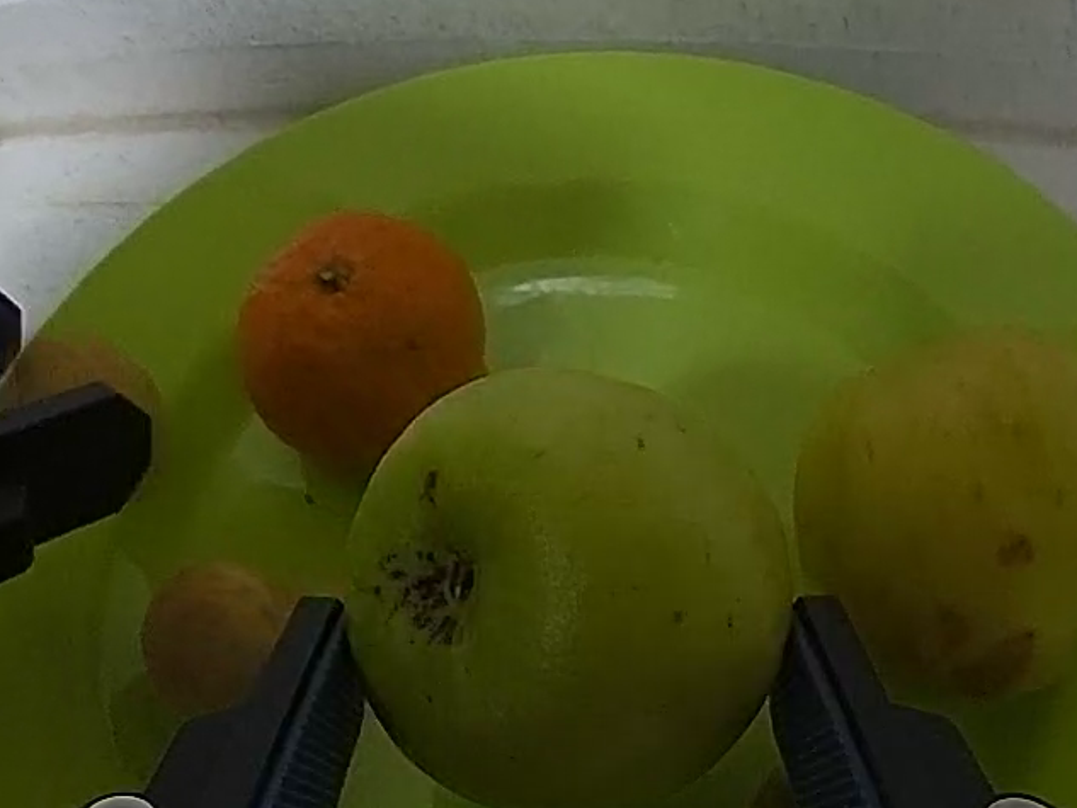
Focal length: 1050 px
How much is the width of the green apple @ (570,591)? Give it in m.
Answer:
0.047 m
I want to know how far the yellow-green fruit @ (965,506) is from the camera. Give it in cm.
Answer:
11.6 cm
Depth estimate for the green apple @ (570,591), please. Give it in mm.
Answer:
95 mm
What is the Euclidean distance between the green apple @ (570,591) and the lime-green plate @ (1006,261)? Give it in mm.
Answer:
120 mm
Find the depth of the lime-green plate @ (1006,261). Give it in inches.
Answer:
7.0 in
